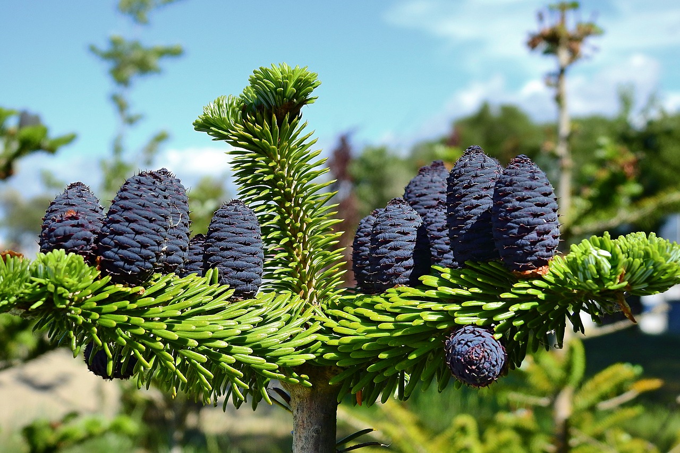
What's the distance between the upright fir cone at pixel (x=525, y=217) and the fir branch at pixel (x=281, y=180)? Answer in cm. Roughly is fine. 13
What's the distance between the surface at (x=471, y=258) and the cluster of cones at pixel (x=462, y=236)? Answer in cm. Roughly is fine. 1
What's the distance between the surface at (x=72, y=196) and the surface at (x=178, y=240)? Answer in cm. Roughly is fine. 6
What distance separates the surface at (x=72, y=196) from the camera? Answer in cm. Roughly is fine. 37
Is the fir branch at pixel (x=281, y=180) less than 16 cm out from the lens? nope
